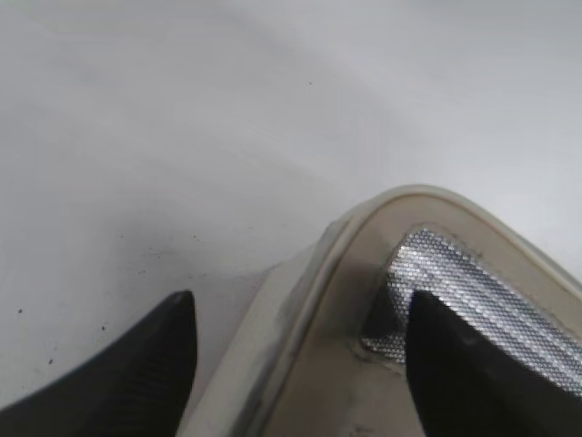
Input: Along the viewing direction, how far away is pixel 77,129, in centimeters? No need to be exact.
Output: 27 cm
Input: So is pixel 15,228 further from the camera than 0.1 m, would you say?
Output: yep
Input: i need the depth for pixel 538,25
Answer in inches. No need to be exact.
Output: 14 in
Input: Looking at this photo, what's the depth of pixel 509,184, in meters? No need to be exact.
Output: 0.31 m
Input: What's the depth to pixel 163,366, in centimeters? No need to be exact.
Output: 9 cm
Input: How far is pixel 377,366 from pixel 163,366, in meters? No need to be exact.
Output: 0.06 m
